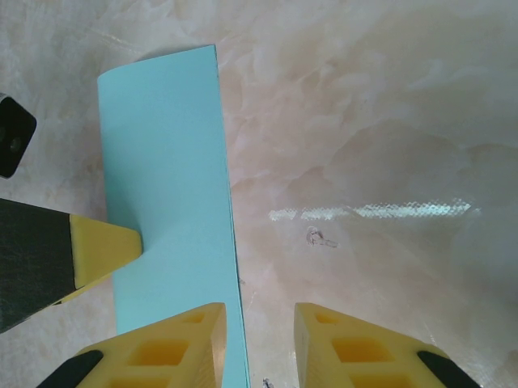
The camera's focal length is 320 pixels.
Tell me the sideways distance I'd have to cover to line up with the paper seen at (164, 153).
[A] 60 millimetres left [B] 60 millimetres right
=> A
Homework: in the wrist camera image, how far above or below the gripper axis is the paper seen at (164, 153) (millimeters)?
=> 10 millimetres up
How far is the paper seen at (164, 153) in front of your fingers, counting only the gripper's forward direction?
[A] 64 millimetres [B] 124 millimetres
=> B
